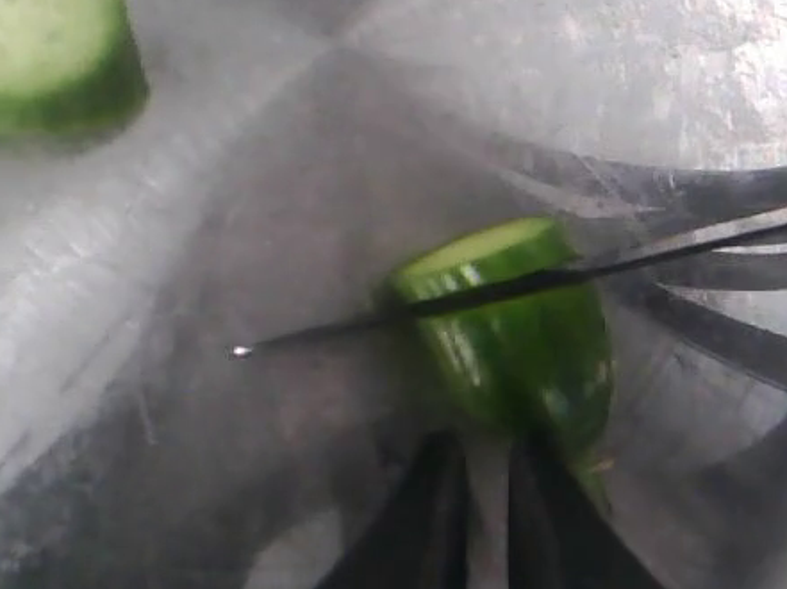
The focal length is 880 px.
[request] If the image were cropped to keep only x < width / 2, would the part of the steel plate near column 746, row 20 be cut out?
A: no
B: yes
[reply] B: yes
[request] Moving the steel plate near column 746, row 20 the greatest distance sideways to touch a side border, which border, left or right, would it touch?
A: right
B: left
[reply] B: left
